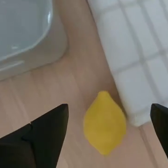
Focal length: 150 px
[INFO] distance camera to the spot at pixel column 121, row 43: 15.8 centimetres
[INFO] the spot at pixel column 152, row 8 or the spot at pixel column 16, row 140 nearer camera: The spot at pixel column 16, row 140
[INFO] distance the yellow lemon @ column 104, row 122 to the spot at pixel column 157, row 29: 11.3 centimetres
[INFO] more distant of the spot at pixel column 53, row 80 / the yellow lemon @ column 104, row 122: The spot at pixel column 53, row 80
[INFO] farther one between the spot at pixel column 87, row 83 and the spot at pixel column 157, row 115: The spot at pixel column 87, row 83
